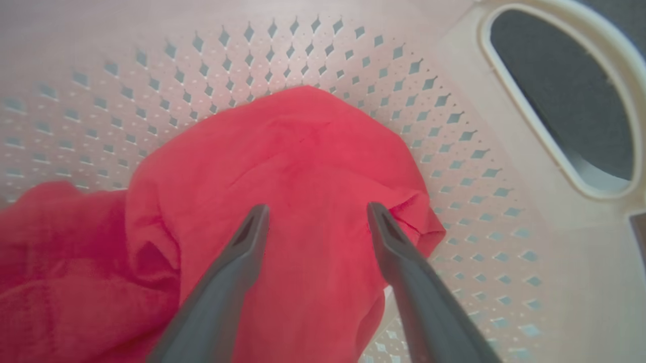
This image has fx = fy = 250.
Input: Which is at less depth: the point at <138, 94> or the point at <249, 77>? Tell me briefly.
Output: The point at <138, 94> sits closer.
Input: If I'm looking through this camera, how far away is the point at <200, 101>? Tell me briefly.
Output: Its depth is about 0.151 m.
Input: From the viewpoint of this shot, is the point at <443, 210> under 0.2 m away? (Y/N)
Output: Y
